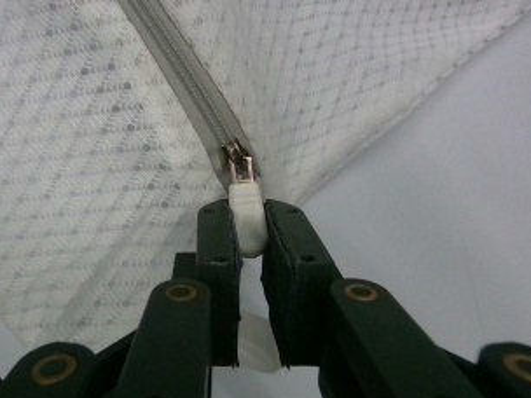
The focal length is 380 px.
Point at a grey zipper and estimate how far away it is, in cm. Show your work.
Pixel: (215, 124)
Endpoints: (177, 95), (209, 77)
Size in the image = √((209 - 177)² + (95 - 77)²) = 37 px
Physical size ≈ 1.1 cm
Depth = focal length × physical size / size in the image = 380 × 1.1 / 37 = 11.3 cm
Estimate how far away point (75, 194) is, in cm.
12.6
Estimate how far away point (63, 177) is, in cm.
12.6
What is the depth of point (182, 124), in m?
0.112
